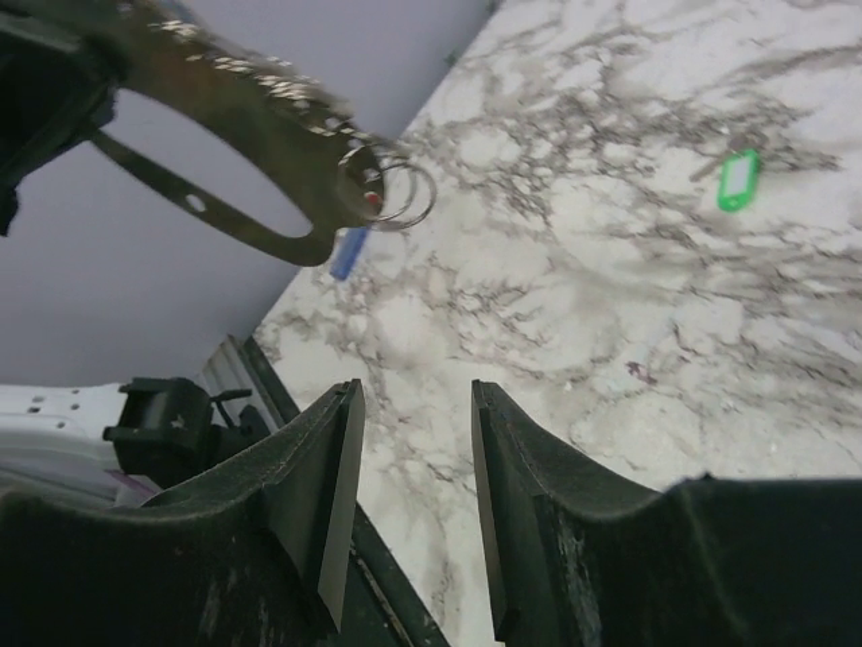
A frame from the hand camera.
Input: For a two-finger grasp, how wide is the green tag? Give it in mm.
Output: 23 millimeters
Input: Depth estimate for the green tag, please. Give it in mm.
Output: 353 millimeters
